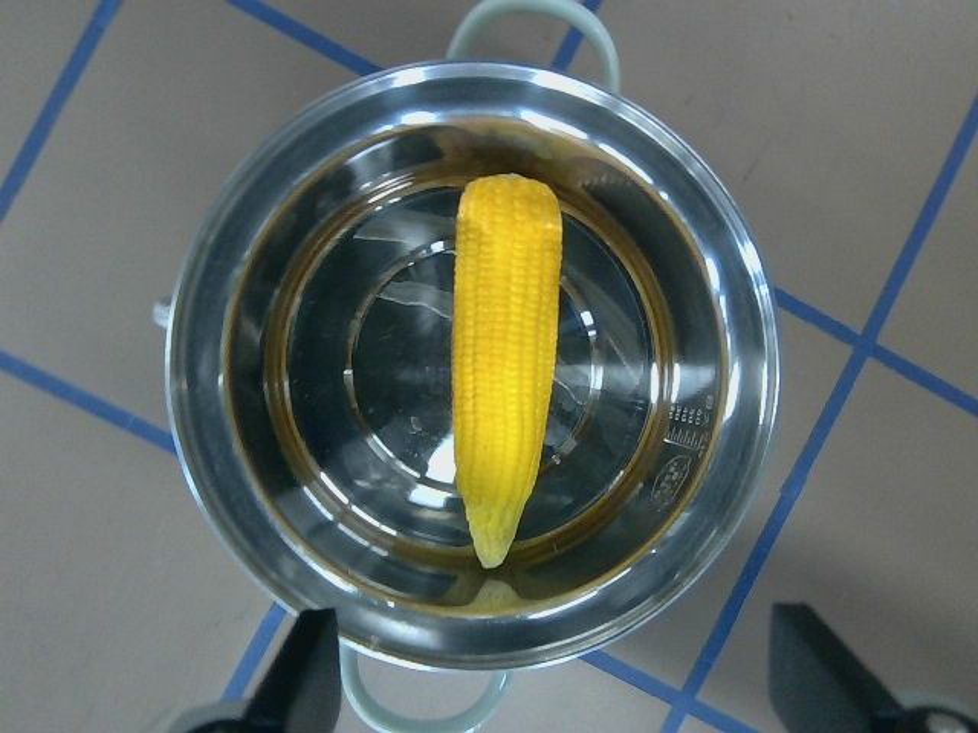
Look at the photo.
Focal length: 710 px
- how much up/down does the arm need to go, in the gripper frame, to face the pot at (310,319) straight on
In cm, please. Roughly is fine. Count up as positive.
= 6
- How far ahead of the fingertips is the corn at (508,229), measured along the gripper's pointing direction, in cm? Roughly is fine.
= 15
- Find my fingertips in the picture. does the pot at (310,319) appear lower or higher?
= higher
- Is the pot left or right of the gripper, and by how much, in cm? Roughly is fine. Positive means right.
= -10
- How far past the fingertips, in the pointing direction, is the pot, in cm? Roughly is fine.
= 18
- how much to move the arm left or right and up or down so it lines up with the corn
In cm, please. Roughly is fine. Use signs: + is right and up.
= [-1, 10]
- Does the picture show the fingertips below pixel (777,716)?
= no
